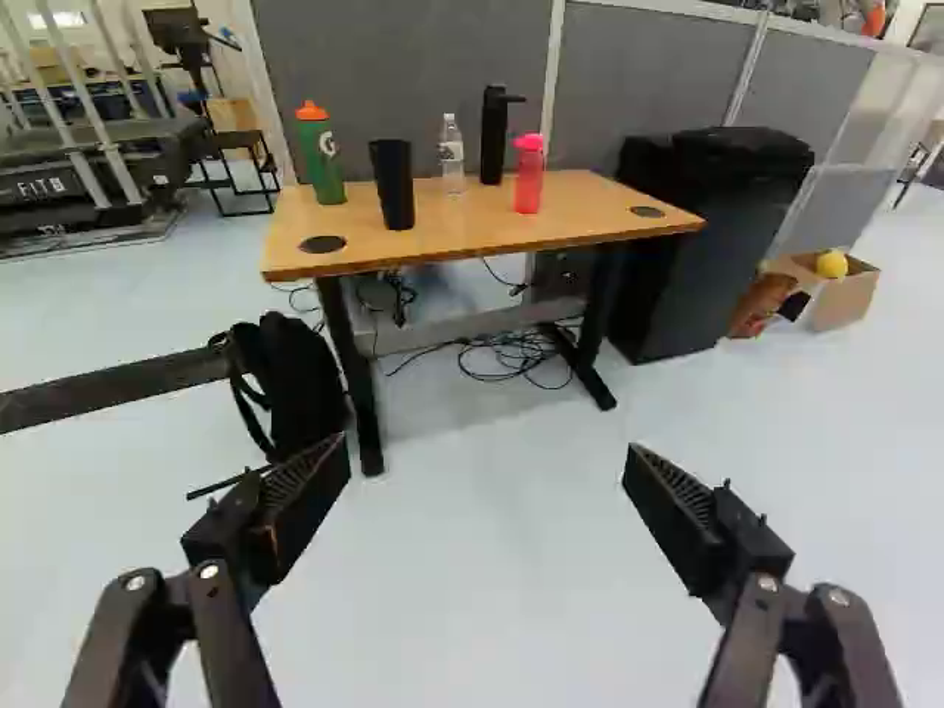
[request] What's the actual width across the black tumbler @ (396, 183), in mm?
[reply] Approx. 80 mm
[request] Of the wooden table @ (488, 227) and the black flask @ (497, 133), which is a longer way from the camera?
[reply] The black flask
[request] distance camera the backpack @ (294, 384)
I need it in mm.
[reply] Approx. 1074 mm
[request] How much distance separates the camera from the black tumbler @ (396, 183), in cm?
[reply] Approx. 80.0 cm
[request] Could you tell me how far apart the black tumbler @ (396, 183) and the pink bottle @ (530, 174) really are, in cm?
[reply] Approx. 34.9 cm
